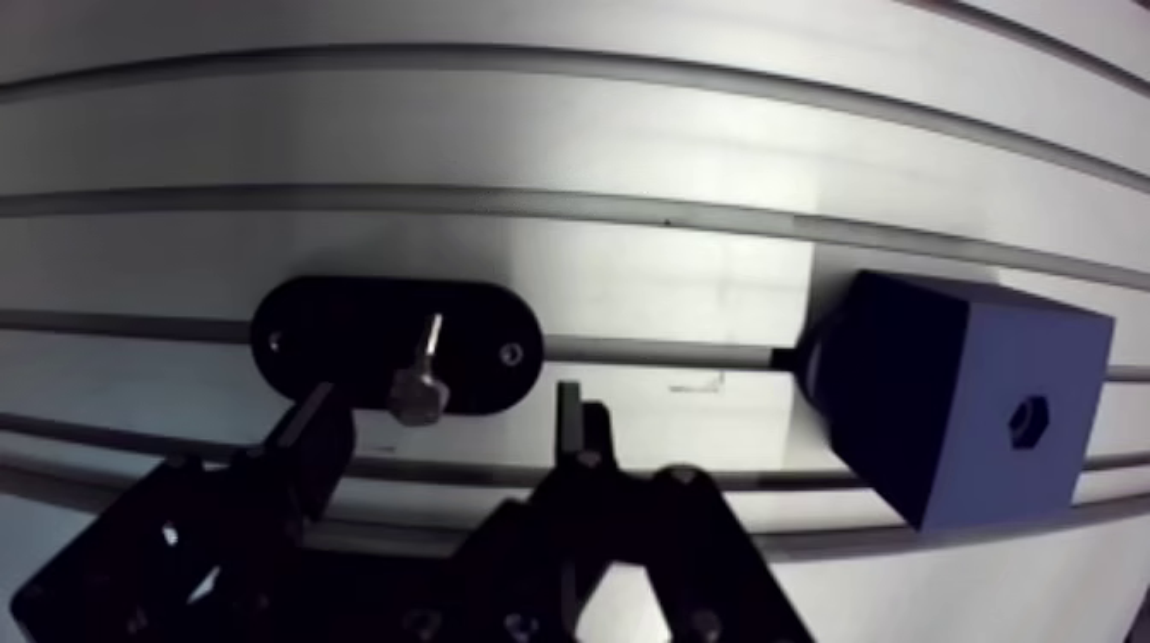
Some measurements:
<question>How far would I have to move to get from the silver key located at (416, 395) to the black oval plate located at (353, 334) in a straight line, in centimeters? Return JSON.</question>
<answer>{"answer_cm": 5.1}</answer>
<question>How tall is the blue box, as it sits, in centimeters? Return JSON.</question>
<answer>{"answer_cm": 7.0}</answer>
